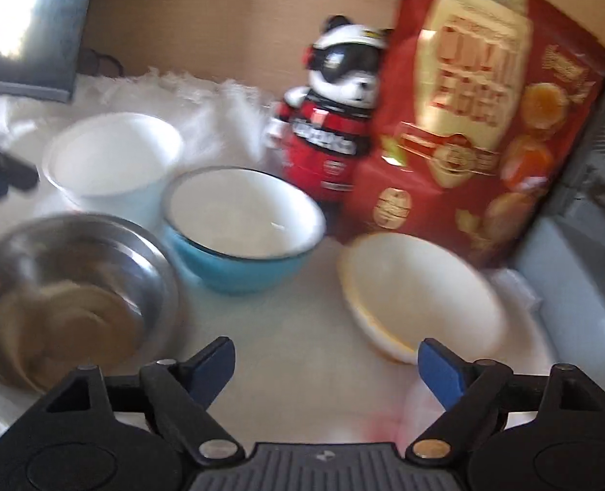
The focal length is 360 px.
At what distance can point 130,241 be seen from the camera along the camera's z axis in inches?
10.43

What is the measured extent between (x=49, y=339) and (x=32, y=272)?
0.197 ft

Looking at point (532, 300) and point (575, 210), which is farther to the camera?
point (575, 210)

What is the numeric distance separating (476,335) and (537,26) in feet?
1.055

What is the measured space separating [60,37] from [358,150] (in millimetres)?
414

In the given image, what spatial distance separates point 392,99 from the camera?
32.1 centimetres

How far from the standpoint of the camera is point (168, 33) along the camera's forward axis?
44.1 centimetres

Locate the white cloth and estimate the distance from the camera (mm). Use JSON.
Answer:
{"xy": [301, 357], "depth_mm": 288}

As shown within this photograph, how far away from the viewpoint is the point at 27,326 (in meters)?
0.223

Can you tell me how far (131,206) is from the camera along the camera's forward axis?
297 mm

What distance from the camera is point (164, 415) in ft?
0.206

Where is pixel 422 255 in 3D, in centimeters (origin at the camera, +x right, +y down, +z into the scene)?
(12.1, 0.9, 35.0)

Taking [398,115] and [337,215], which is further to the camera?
[337,215]

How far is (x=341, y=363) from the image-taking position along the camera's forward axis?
0.293 meters

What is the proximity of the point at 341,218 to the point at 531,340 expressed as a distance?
257 mm

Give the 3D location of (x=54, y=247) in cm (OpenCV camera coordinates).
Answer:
(-20.8, 0.0, 25.0)

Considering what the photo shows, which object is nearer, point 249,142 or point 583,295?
point 583,295

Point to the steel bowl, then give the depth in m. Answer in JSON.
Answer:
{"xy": [64, 298], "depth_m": 0.253}

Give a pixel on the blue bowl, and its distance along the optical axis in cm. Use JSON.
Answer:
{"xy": [243, 241], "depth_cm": 34.9}

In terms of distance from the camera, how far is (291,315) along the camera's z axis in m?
0.323
